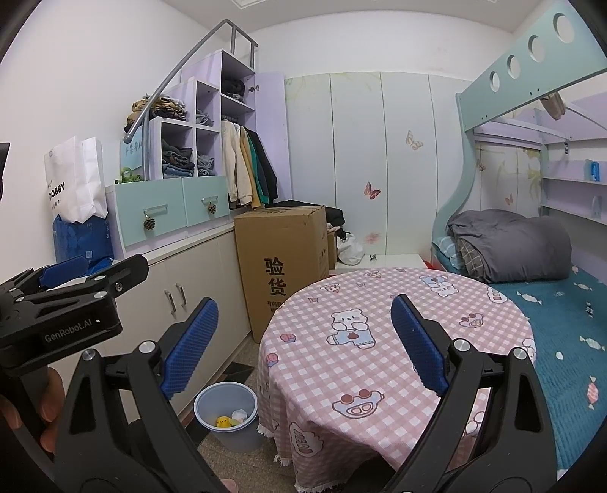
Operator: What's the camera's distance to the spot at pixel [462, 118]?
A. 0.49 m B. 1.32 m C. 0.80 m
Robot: B.
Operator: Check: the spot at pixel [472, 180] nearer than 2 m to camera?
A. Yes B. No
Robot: A.
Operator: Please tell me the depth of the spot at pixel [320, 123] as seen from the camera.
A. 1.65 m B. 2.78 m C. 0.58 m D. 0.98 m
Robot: A.
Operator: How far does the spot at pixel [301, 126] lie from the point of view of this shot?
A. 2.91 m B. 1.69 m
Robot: B.
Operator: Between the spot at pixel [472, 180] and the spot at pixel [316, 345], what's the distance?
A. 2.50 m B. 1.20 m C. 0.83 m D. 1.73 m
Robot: D.
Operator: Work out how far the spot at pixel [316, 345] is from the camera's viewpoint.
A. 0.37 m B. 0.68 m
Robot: A.
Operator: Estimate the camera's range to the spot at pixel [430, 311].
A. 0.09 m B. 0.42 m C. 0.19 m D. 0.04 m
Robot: B.
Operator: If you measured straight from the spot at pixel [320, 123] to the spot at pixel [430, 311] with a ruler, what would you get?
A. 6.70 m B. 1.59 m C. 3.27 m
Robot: B.
